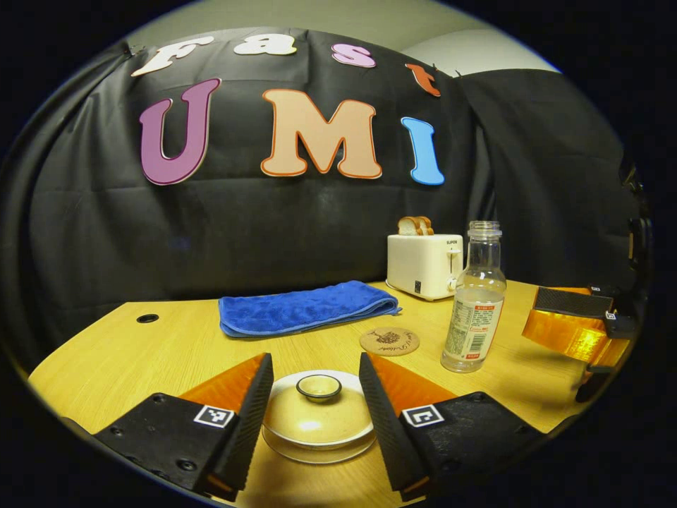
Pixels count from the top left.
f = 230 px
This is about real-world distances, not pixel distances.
Pixel (338,290) and pixel (343,149) sit about 42.2 centimetres from each other.
Looking through the camera, pixel (475,228) is about 21.8 centimetres away.
The depth gap between pixel (324,137) and the farther pixel (388,170) is 9.6 centimetres.
From the lens, pixel (338,290) is about 50.0 centimetres away.
Pixel (343,149) has a depth from the camera of 56.2 centimetres.
